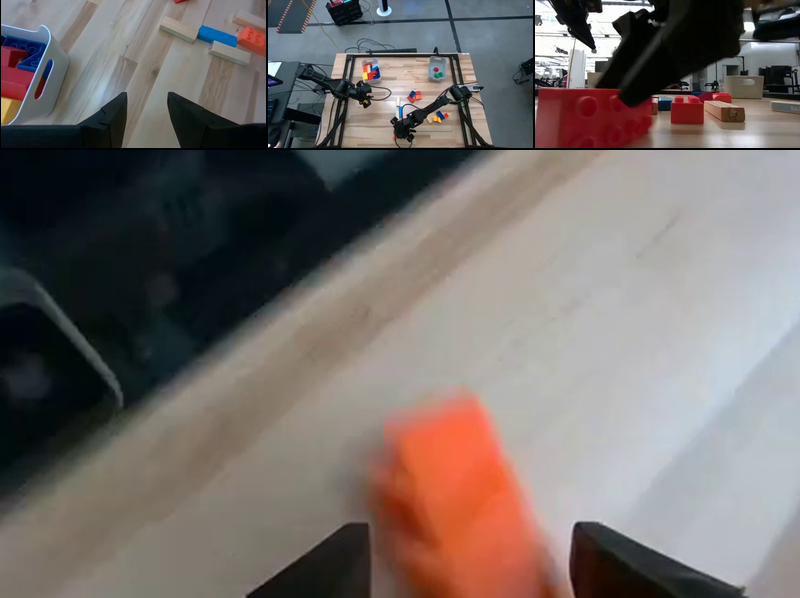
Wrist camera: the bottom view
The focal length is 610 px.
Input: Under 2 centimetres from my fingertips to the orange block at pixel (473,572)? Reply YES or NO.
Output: YES
